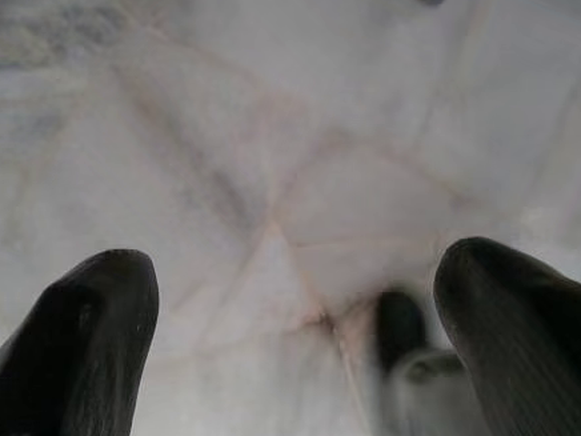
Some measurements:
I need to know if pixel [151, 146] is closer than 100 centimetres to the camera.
Yes
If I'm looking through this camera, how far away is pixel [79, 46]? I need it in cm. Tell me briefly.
Maybe 71.5 centimetres.
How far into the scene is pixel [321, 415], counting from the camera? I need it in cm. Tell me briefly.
64.1 centimetres, roughly.
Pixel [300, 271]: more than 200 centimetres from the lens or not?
No
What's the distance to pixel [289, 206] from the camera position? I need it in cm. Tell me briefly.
Maybe 67.4 centimetres.
